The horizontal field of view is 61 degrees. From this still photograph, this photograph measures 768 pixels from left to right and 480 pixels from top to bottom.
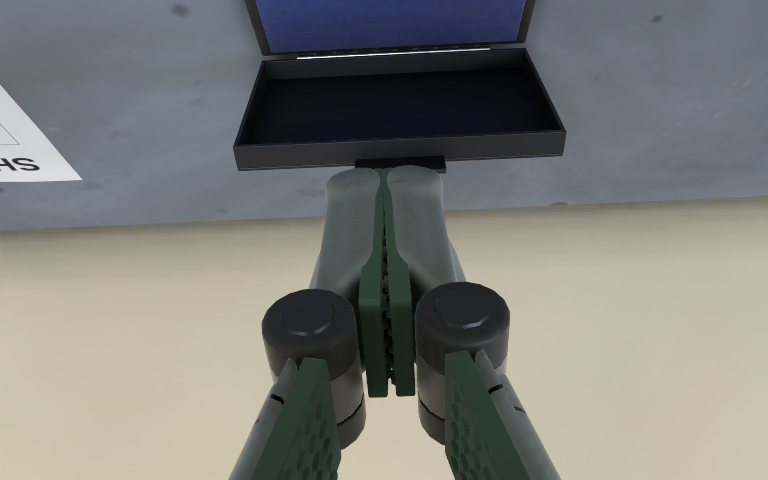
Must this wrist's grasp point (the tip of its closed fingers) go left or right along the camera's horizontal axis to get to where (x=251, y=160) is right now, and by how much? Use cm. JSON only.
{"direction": "left", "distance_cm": 4.5}

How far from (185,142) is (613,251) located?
292mm

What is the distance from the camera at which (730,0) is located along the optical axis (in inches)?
10.26

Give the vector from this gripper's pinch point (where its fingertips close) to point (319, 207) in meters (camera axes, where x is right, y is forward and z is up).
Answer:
(-0.044, 0.294, 0.024)

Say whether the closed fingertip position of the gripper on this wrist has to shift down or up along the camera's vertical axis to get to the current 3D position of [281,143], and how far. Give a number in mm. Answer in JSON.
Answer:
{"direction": "up", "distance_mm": 34}

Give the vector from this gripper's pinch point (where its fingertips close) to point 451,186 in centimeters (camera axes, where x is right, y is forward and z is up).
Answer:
(4.2, 27.1, 3.6)

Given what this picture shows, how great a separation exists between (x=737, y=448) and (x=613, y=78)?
9.86 inches

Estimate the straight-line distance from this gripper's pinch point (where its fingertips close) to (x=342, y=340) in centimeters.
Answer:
4.1

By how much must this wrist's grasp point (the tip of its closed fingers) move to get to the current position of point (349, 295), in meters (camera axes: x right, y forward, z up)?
(-0.007, -0.025, -0.008)

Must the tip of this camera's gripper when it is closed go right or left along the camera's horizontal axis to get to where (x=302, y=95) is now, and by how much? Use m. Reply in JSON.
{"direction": "left", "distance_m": 0.033}

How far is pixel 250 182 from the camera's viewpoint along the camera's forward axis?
39.3cm

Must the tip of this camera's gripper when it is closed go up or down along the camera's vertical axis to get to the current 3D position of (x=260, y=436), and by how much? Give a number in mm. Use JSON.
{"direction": "down", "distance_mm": 24}

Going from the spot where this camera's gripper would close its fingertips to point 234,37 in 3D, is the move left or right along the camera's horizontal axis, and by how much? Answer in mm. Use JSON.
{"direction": "left", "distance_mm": 63}

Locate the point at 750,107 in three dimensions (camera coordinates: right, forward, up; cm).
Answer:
(19.0, 33.5, 6.9)

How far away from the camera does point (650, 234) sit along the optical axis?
0.45 meters

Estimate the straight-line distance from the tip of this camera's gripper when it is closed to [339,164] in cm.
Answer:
8.8

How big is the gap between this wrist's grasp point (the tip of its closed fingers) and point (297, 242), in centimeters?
32.9

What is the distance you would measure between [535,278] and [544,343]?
4.5 centimetres

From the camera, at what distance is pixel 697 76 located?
308 mm

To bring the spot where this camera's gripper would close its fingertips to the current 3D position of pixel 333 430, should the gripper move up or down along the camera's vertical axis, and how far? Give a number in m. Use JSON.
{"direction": "down", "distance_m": 0.028}
